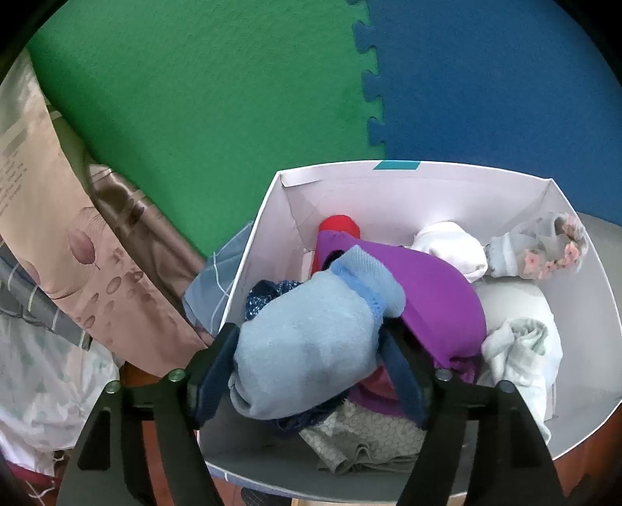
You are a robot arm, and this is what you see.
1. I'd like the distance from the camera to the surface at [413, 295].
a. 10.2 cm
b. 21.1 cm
a.
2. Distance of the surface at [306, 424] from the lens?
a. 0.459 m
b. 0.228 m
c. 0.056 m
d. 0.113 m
d.
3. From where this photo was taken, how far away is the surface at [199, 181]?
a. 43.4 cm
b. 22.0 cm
a.
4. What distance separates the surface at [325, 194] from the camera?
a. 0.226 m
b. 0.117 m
a.
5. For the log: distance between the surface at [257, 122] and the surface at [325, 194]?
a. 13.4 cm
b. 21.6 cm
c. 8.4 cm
b.
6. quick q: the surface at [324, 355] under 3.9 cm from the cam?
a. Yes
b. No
b.
